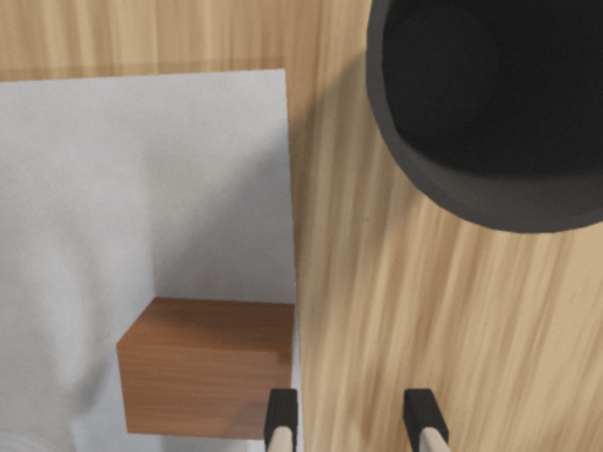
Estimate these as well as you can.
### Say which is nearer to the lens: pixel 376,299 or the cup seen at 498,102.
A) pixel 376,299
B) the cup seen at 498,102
B

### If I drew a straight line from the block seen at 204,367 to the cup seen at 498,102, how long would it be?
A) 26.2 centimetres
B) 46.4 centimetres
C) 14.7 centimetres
C

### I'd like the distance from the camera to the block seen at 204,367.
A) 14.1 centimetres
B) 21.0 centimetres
A

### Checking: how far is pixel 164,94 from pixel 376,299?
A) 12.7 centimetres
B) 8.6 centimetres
A

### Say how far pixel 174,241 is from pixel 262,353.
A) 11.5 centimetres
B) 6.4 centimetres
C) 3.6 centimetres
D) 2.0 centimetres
B

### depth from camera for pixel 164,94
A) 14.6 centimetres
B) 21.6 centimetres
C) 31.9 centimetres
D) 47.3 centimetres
A

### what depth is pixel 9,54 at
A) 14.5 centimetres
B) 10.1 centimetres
A

